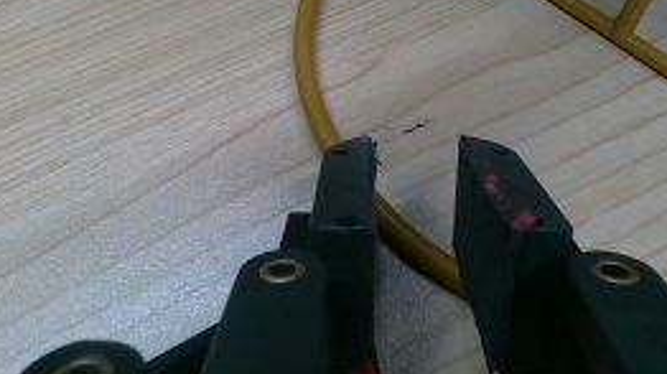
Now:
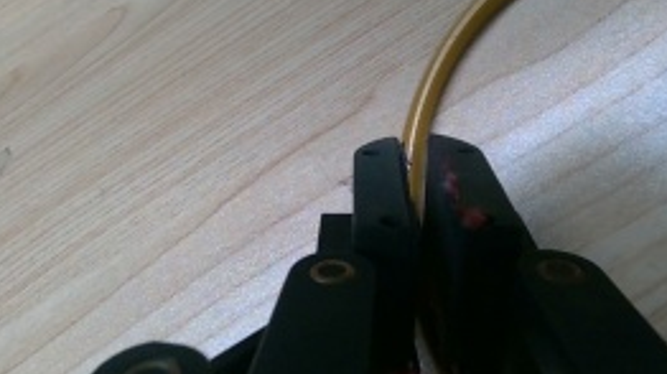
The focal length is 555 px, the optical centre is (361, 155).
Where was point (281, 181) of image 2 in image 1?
[285, 132]
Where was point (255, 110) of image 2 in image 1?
[252, 57]
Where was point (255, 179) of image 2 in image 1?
[256, 126]
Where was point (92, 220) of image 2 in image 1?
[51, 148]
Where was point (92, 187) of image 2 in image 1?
[50, 112]
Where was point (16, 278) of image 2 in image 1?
out of view
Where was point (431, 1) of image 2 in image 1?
out of view
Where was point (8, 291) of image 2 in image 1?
out of view
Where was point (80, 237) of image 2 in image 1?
[35, 167]
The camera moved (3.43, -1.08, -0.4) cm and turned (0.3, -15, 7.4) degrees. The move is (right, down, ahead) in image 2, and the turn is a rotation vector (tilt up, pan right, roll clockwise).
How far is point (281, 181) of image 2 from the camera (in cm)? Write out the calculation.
Match in image 1: (285, 132)
Lens distortion: small
With the camera's turn undone = (285, 132) rotated by (-0.3, 15, -7.4) degrees = (429, 136)
Shift in x = 429 − 281 = 148 px
Pixels from centre = 429 − 361 = 68 px
Depth = (focal length × move right − pixels from centre × move ahead) ÷ shift = (555 × 3.43 − 68 × (-0.4)) ÷ 148 = (1903.65 − (-27.2)) ÷ 148 = 1930.85 ÷ 148 = 13.0 cm
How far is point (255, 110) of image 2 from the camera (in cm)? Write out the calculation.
Match in image 1: (252, 57)
Lens distortion: small
With the camera's turn undone = (252, 57) rotated by (-0.3, 15, -7.4) degrees = (387, 67)
Shift in x = 387 − 255 = 132 px
Pixels from centre = 387 − 361 = 26 px
Depth = (focal length × move right − pixels from centre × move ahead) ÷ shift = (555 × 3.43 − 26 × (-0.4)) ÷ 132 = (1903.65 − (-10.4)) ÷ 132 = 1914.05 ÷ 132 = 14.5 cm
